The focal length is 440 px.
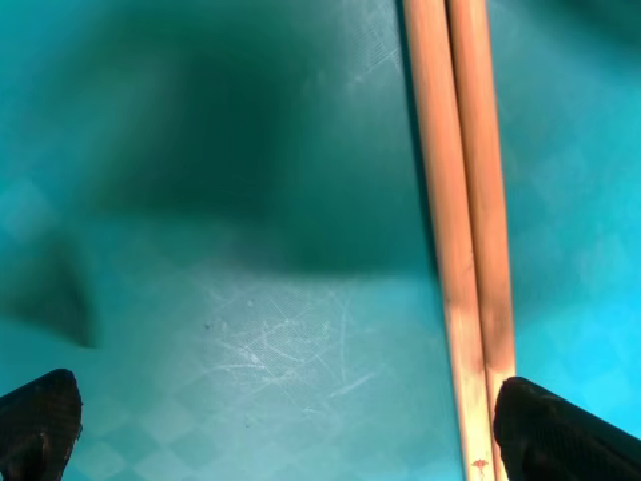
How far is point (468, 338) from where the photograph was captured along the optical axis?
111 millimetres

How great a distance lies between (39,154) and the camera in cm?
8.9

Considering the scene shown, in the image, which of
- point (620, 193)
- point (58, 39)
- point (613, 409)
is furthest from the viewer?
point (613, 409)

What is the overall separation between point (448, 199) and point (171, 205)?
6.1 centimetres

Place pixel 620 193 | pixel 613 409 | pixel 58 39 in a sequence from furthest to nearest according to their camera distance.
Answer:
pixel 613 409, pixel 620 193, pixel 58 39

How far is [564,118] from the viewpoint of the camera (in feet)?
0.320

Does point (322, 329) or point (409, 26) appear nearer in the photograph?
point (409, 26)

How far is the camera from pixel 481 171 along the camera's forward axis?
96 millimetres

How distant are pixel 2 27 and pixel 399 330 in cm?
10.9

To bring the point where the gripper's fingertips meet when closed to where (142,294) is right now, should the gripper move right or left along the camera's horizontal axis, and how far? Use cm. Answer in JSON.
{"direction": "left", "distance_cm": 3.5}

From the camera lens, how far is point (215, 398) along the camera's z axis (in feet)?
0.373

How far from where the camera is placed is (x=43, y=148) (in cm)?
8.9

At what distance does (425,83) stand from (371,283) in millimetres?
46

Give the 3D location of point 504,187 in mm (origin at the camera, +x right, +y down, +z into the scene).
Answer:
(41, -12, 101)

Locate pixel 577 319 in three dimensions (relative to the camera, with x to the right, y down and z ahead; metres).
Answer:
(0.066, 0.020, 0.116)

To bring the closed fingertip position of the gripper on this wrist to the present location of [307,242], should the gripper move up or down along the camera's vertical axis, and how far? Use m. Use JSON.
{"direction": "up", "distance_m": 0.034}

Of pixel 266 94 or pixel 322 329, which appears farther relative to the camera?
pixel 322 329

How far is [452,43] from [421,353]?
73 millimetres

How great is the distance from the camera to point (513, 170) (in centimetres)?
10.0

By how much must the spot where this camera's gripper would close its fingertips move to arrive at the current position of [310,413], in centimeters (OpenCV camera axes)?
(0.5, 1.3, 2.3)

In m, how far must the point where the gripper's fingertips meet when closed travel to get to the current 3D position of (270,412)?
0.026

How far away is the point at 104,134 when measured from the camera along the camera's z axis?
89 mm

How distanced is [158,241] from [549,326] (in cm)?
10.0

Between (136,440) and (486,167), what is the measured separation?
114 mm

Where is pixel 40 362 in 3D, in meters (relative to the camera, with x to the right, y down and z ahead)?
(-0.072, 0.031, 0.105)

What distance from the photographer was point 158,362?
10.8 centimetres

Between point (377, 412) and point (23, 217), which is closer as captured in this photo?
point (23, 217)
